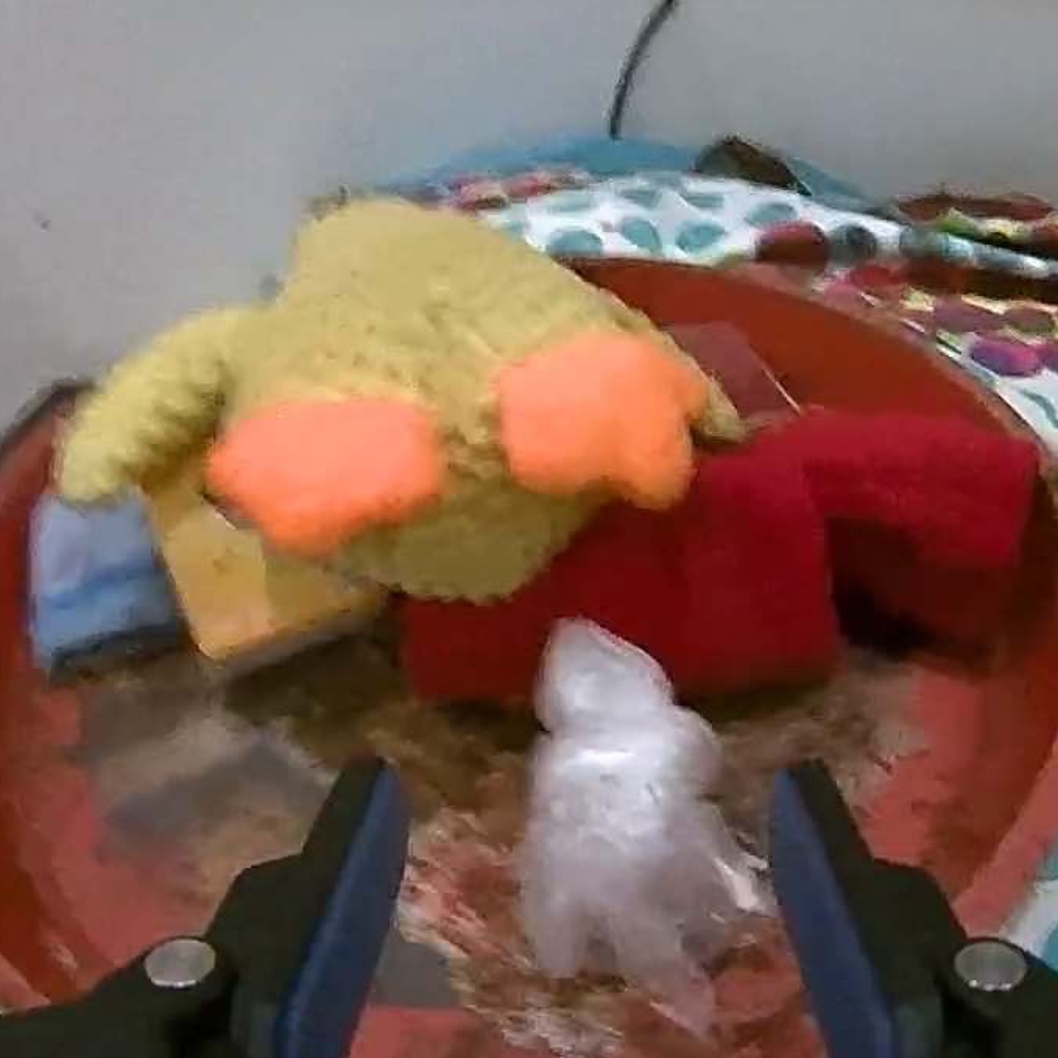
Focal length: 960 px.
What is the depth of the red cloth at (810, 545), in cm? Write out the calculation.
True size ≈ 15.5 cm
Edge pixels: (402, 636), (1032, 497)
Size in the image = sqrt((1032 - 402)^2 + (636 - 497)^2) = 645 px
Depth = focal length * true size / size in the image = 960 * 15.5 / 645 = 23.1 cm
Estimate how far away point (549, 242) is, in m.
0.411
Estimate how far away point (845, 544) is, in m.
0.231
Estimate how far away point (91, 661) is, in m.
0.255
